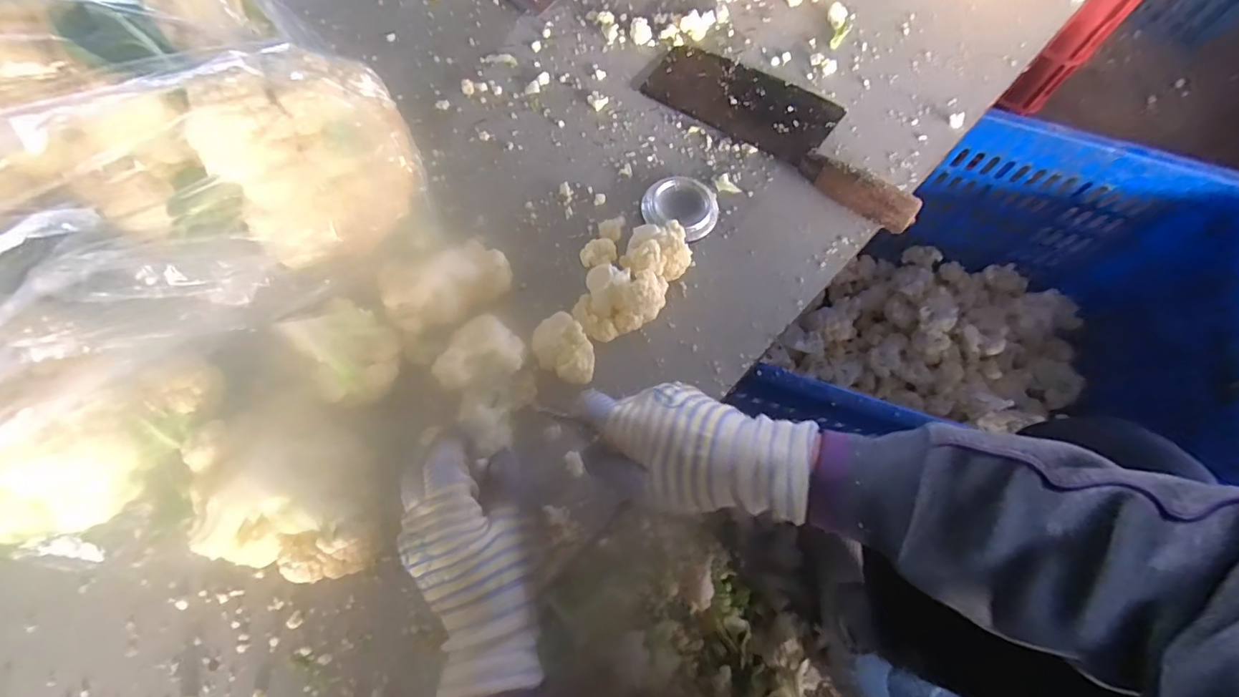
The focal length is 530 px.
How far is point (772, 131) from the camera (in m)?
0.443
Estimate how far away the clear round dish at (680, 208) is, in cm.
44.1
